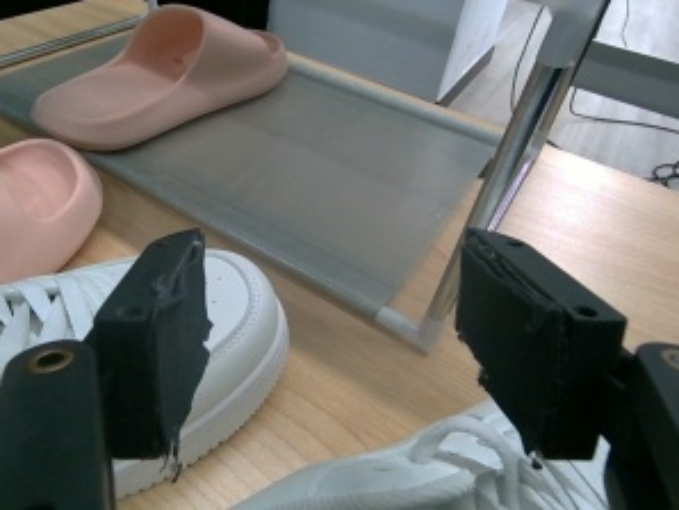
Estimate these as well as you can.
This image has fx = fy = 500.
what depth is the pink slipper at column 197, row 62 at
Roughly is fine. Answer: Roughly 410 millimetres.
What's the overall length of the pink slipper at column 197, row 62? Roughly is fine. Answer: Roughly 215 millimetres.
